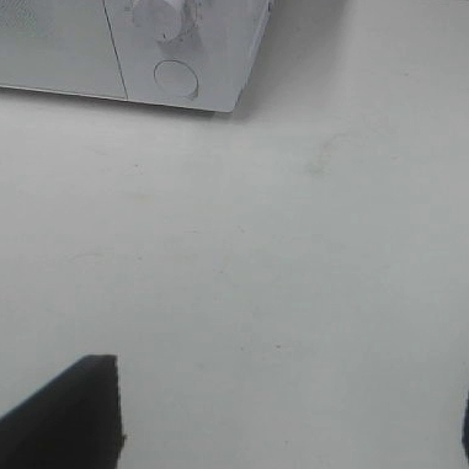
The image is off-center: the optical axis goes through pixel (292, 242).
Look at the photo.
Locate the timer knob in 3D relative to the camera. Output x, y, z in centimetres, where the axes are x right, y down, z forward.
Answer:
(-9.3, -16.4, 43.5)
